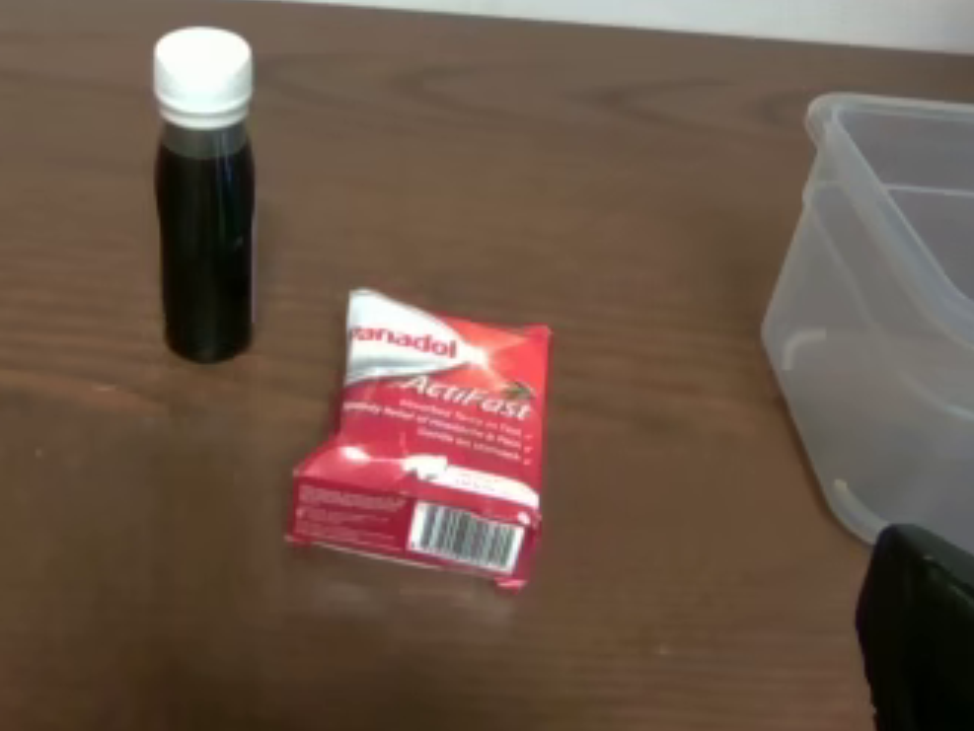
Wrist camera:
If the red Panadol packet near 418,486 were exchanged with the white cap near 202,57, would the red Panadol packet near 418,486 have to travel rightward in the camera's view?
no
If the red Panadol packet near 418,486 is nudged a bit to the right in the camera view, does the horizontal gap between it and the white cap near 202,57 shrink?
no
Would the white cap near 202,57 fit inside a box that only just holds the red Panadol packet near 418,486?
yes
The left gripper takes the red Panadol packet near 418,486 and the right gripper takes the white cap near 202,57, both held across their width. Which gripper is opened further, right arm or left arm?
left arm
